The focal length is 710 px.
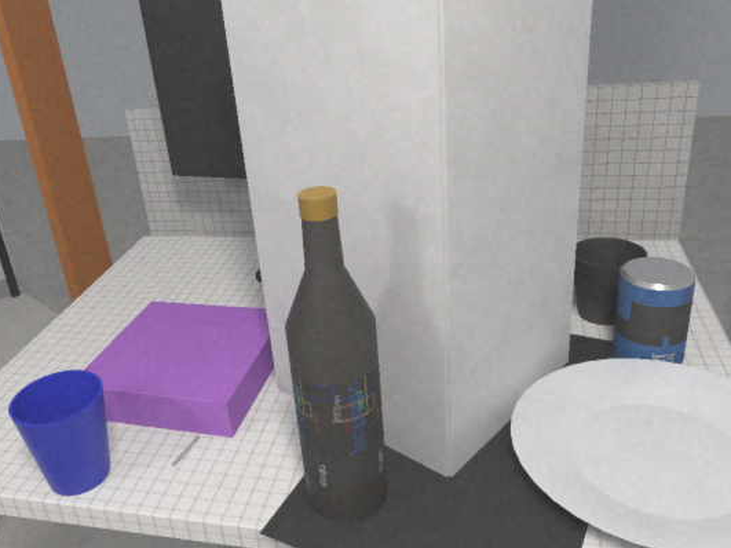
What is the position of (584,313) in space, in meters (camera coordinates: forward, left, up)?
(0.915, -0.272, -0.049)

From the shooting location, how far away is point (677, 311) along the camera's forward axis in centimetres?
77.7

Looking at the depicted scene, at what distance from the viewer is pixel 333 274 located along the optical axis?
552mm

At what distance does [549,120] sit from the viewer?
0.657m

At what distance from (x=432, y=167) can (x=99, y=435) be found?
0.414 meters

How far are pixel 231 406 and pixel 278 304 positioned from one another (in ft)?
0.389

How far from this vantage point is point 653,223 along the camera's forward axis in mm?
1148

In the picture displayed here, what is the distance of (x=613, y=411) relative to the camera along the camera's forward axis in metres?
0.754

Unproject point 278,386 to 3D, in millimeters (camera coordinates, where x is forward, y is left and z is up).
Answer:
(819, 102, -131)

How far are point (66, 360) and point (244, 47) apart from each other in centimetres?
50.9

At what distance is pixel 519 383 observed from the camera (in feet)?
2.466

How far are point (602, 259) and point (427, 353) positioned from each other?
40.2 cm

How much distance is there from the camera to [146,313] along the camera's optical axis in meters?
0.909

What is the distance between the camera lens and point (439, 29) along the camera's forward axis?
1.641ft

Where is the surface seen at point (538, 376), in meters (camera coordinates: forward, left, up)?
(0.786, -0.185, -0.111)

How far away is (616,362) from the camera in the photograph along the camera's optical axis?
79.8 cm
